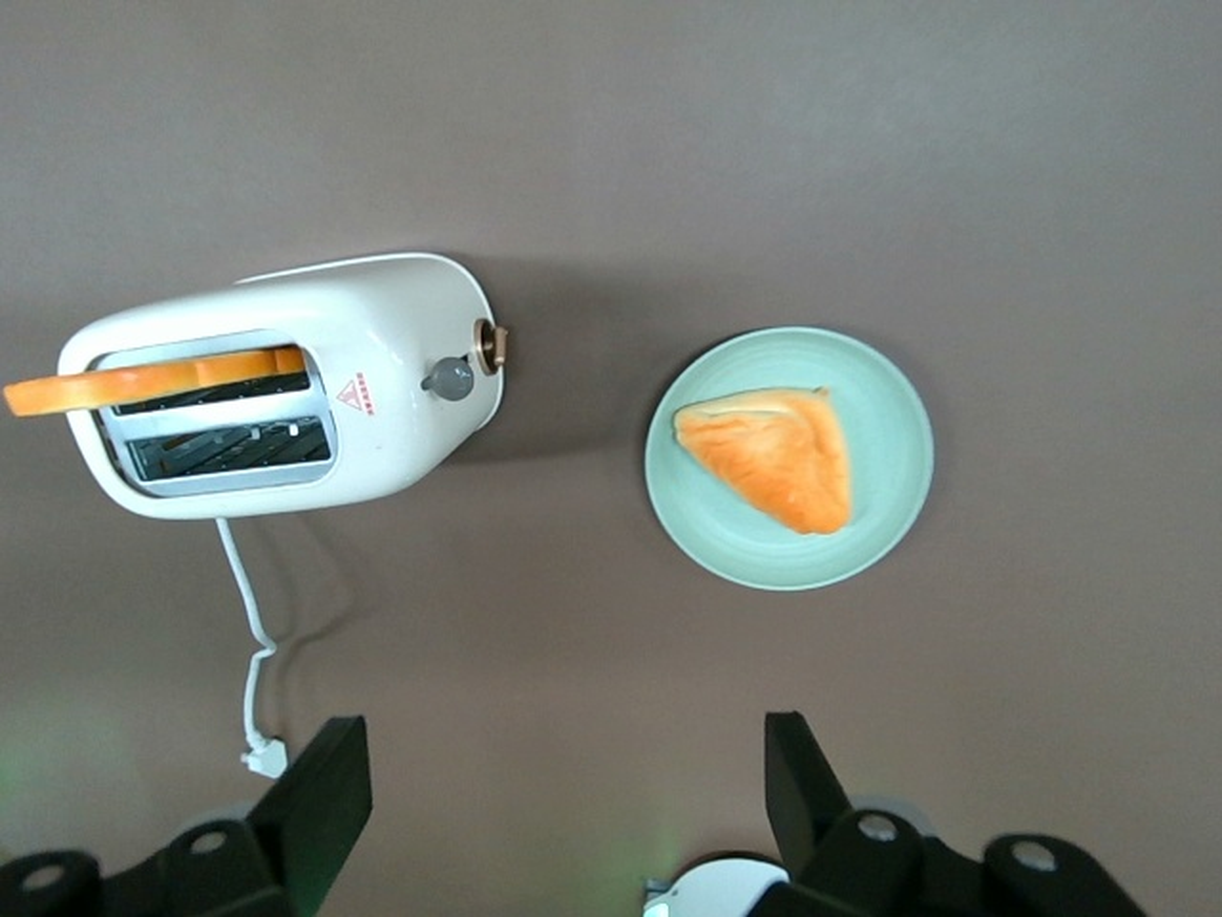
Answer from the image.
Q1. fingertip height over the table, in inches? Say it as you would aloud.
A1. sixteen inches

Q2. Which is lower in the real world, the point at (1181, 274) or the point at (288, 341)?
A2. the point at (1181, 274)

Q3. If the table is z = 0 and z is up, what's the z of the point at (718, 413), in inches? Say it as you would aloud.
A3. one inch

